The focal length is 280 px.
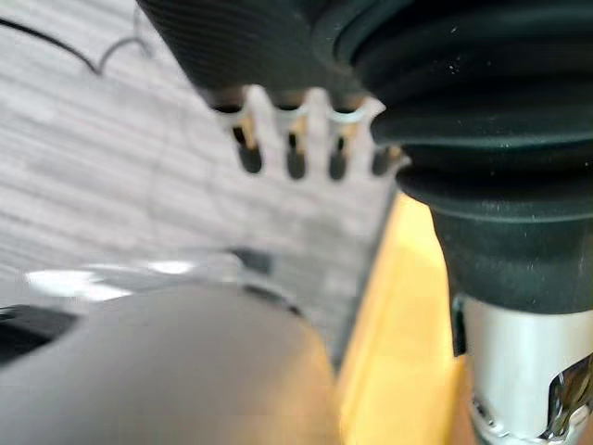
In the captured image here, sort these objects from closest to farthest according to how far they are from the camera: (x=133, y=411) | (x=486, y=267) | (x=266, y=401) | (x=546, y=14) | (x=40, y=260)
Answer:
(x=546, y=14) → (x=486, y=267) → (x=133, y=411) → (x=266, y=401) → (x=40, y=260)

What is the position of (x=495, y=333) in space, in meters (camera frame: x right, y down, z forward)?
(0.050, 0.027, 0.074)

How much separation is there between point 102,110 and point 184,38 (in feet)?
1.921

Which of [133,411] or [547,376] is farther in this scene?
[133,411]

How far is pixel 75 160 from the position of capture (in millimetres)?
503

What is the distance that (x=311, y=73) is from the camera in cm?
9.3

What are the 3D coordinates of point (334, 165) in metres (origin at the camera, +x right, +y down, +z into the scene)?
(0.019, -0.041, 0.175)

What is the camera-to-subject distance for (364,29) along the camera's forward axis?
0.198 ft

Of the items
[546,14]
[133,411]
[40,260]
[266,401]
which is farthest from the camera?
[40,260]

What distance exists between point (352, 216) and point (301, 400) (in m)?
0.525

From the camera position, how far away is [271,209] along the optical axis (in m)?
0.591

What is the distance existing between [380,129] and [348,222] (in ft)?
1.858

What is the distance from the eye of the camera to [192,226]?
546mm

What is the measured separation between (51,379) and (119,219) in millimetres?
486

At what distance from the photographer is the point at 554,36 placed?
0.044 meters

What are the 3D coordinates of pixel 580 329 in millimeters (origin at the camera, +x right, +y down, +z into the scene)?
(65, 23, 64)

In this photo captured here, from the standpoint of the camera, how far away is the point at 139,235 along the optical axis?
0.519 meters

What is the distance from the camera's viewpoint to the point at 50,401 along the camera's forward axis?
0.093m

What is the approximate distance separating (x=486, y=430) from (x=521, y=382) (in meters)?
0.031

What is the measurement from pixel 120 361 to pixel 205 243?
45.4cm

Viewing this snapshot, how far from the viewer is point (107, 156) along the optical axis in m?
0.516

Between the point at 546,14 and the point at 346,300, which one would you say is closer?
the point at 546,14

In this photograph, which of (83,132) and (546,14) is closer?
(546,14)
